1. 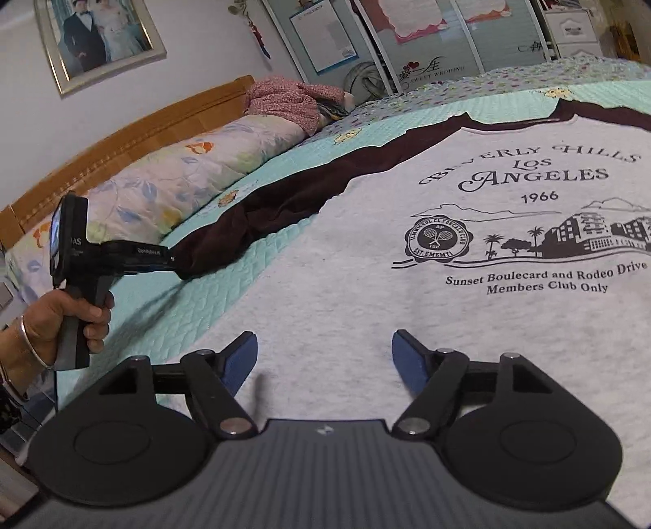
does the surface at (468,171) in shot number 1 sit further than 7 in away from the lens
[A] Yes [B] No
[A]
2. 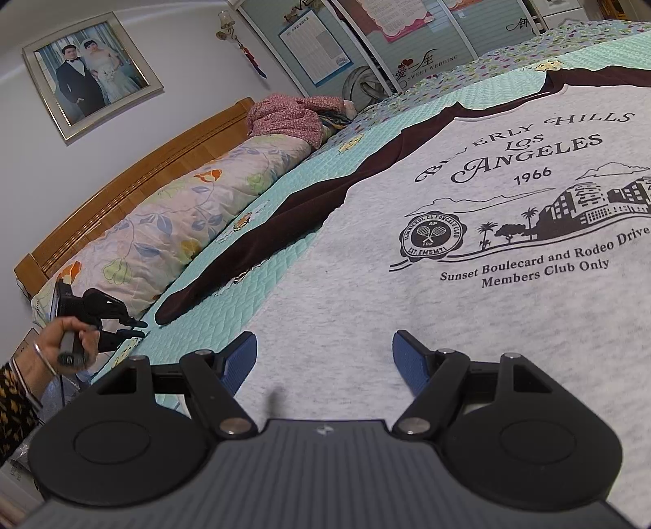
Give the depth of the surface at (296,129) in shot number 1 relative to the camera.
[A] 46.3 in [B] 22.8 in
[A]
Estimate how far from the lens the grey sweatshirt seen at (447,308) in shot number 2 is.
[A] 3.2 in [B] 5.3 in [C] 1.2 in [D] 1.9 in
[B]
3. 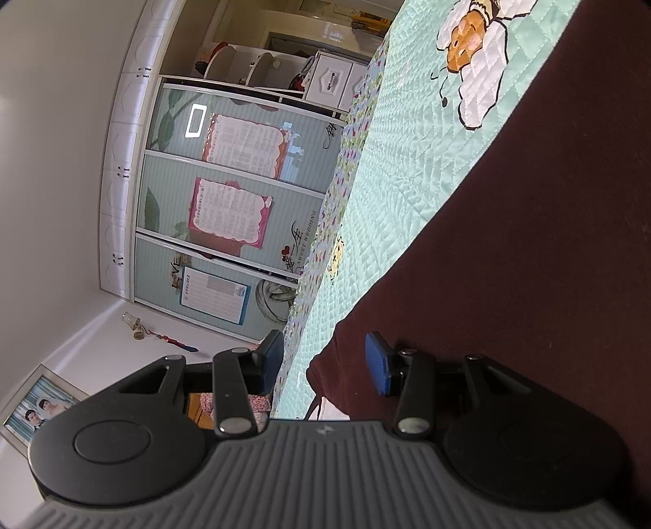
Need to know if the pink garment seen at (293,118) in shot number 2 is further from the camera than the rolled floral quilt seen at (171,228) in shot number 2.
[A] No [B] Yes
[B]
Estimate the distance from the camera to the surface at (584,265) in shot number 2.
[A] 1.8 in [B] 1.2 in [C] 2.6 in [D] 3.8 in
[D]
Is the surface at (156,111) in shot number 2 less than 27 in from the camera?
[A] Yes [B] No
[B]
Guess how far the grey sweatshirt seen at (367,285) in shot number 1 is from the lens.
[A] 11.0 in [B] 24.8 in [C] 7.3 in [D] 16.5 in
[C]
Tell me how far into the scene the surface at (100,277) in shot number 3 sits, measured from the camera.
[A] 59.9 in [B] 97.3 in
[B]
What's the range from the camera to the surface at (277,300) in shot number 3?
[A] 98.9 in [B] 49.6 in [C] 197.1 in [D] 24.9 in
[A]
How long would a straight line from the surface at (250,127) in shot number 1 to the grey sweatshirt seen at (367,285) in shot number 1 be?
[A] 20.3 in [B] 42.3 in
[B]
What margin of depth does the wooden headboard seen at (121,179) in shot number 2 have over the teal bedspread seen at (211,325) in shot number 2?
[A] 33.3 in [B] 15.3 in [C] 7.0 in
[A]
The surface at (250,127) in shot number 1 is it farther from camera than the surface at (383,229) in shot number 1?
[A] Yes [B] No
[A]
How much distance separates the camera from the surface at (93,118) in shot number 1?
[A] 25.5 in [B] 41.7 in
[B]
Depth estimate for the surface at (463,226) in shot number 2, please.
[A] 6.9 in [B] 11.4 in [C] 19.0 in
[A]
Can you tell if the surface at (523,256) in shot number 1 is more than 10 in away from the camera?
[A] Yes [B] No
[B]
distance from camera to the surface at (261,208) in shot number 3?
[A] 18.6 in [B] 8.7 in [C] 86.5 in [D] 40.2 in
[C]
